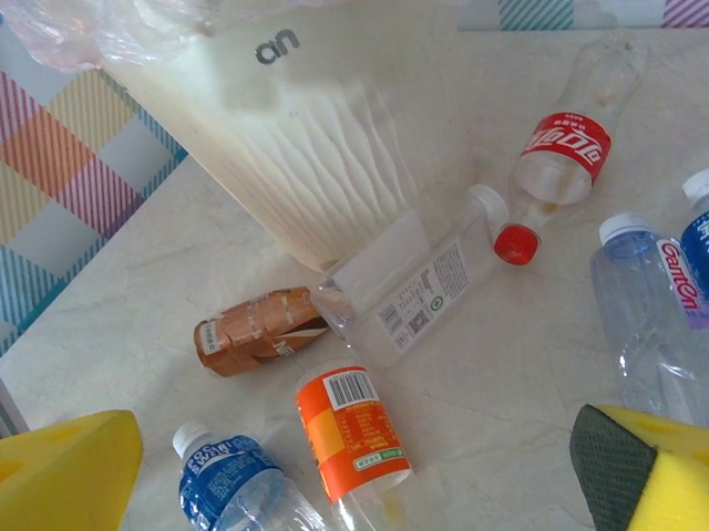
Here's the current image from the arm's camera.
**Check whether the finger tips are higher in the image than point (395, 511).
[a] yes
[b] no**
a

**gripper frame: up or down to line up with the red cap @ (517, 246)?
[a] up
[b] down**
b

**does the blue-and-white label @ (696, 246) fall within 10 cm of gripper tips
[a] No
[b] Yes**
a

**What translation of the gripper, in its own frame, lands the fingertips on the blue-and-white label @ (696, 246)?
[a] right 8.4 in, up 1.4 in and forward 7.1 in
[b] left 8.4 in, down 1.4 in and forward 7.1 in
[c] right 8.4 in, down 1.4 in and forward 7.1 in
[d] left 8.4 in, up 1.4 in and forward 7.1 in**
c

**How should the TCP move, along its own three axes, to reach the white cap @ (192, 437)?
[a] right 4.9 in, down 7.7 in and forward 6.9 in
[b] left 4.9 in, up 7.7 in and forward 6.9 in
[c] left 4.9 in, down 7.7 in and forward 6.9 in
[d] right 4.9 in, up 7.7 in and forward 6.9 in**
c

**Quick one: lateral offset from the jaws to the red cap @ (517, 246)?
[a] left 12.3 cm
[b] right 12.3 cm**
b

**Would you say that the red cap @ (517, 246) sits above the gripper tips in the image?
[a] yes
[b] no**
a

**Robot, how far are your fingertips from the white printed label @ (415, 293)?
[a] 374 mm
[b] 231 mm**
b

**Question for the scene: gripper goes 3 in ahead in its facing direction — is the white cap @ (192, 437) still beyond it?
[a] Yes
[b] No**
a

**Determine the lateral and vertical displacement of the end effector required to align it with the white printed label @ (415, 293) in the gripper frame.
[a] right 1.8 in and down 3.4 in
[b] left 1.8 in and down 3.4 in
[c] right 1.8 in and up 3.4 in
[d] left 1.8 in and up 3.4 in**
a

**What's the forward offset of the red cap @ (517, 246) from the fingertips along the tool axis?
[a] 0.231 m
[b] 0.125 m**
a

